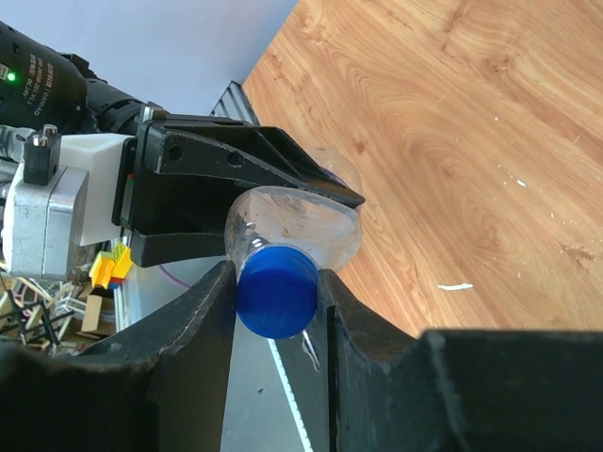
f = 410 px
What's the z-distance of the surface at (9, 314) from the camera (mm)? Reply in plain English.
About 3113 mm from the camera.

Which object lies further away from the lens, the surface at (374, 336) or the surface at (538, 89)? Reply in plain English.
Looks like the surface at (538, 89).

Can you tell me whether the surface at (113, 254) or the surface at (217, 104) is closer to the camera? Reply in plain English.
Should be the surface at (217, 104).

quick check: the surface at (488, 186) or the surface at (359, 311) closer to cam? Reply in plain English.
It's the surface at (359, 311).

If you measured straight from the surface at (538, 89) to the surface at (113, 254) with a ruler, what would you get (mm)? Reply in plain English.
Just about 907 mm.

Distance, the surface at (359, 311) to the surface at (9, 314) (mm)? Reply in plain English.
3862 mm

